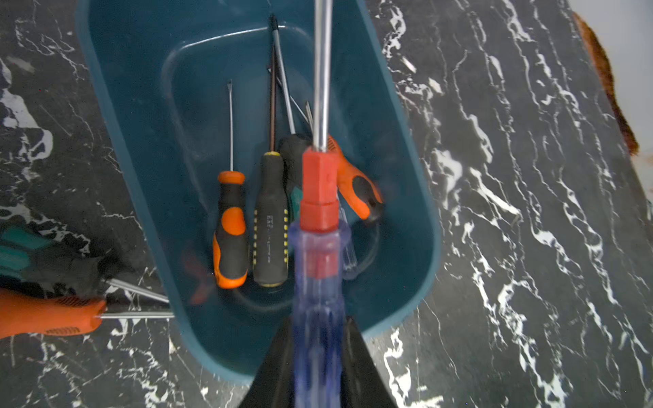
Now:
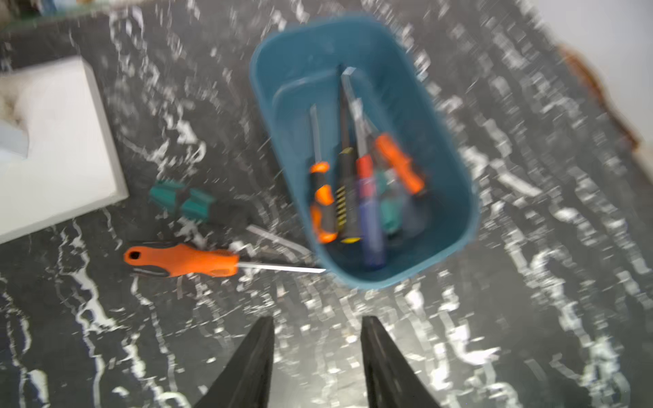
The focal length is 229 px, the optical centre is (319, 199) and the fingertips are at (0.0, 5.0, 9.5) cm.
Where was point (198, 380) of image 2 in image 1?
out of view
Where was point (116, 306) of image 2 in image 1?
out of view
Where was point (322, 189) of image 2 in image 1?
[230, 211]
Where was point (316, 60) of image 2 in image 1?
[231, 5]
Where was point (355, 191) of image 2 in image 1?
[278, 216]
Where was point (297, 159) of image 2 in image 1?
[206, 161]
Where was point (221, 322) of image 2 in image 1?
[79, 393]
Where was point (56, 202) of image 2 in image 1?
out of view
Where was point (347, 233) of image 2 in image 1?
[260, 276]
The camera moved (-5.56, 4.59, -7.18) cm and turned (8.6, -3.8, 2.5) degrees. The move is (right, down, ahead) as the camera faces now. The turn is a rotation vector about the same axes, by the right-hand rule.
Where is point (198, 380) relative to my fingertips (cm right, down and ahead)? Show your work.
Match in image 1: out of view, so can't triangulate
Depth by eye: about 20.7 cm
Right of the camera: about -10.9 cm
Down from the camera: about 15.4 cm
From the fingertips = (right, down, depth) - fingertips = (-10.9, 15.4, 20.7) - (0.0, 5.0, 9.5) = (-10.9, 10.4, 11.2) cm
Between the fingers? no
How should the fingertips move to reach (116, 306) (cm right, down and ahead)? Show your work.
Match in image 1: out of view, so can't triangulate
Depth by eye: about 20.9 cm
Right of the camera: about -18.6 cm
Down from the camera: about 9.2 cm
From the fingertips = (right, down, depth) - fingertips = (-18.6, 9.2, 20.9) - (0.0, 5.0, 9.5) = (-18.6, 4.2, 11.4) cm
Between the fingers? no
